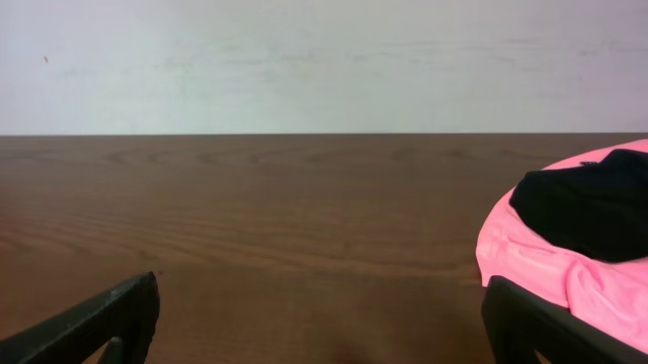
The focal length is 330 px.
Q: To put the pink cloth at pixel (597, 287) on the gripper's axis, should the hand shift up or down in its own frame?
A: In gripper coordinates, pointing straight at the pink cloth at pixel (597, 287) requires the gripper to move down.
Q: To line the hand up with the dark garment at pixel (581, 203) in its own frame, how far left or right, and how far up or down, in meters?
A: The sideways and vertical offset from the gripper's axis to the dark garment at pixel (581, 203) is 0.284 meters right and 0.100 meters down.
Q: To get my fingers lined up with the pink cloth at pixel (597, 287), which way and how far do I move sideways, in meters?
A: Roughly 0.241 meters right for the pink cloth at pixel (597, 287).
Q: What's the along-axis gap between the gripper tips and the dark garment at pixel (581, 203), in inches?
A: About 9.6 inches along the axis.
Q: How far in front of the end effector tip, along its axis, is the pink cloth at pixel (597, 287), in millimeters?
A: 150 millimeters in the pointing direction.
